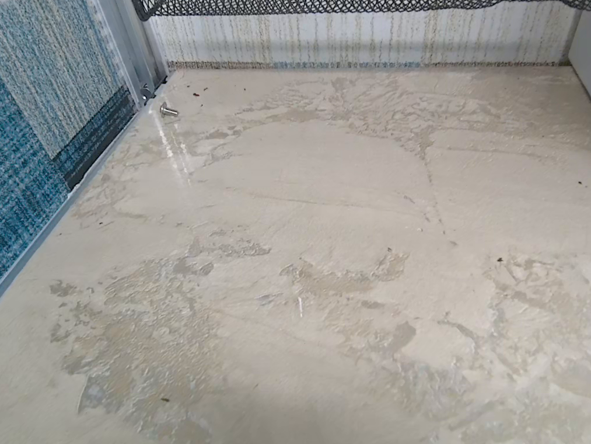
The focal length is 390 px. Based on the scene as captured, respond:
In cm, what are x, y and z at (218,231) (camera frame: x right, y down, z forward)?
(-5.1, 0.6, 25.9)

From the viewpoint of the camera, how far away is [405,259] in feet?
0.740

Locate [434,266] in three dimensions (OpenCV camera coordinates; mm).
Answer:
(79, 24, 221)

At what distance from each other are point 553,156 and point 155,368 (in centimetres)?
28.6

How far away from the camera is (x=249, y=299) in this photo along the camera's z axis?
0.719 ft

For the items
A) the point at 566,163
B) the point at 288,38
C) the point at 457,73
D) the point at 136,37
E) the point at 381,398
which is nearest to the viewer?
the point at 381,398

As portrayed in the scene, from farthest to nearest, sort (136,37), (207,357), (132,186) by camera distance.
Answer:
(136,37) > (132,186) > (207,357)

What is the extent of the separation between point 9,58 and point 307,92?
241mm

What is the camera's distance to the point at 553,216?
9.25 inches

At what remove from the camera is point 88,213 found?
28.5 cm

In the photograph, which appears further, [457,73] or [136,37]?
[136,37]

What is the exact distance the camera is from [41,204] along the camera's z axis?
0.354 m

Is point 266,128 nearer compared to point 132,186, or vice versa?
point 132,186

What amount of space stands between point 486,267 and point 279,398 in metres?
0.132

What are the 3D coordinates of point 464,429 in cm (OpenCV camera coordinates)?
(7.2, 8.3, 16.1)

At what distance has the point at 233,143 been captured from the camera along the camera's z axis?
1.069 ft

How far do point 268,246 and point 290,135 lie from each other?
115 mm

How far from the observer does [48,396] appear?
19.2cm

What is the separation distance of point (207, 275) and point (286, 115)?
16.8 cm

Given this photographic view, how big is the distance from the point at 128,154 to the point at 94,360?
178mm

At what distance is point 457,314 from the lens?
0.198m

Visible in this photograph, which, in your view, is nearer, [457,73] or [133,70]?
[457,73]

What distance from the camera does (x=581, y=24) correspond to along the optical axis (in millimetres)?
331
